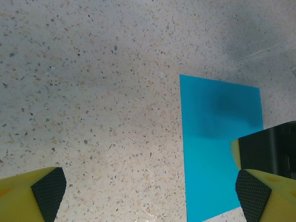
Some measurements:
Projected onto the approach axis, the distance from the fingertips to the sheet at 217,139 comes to 5.8 in.
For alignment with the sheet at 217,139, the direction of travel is right.
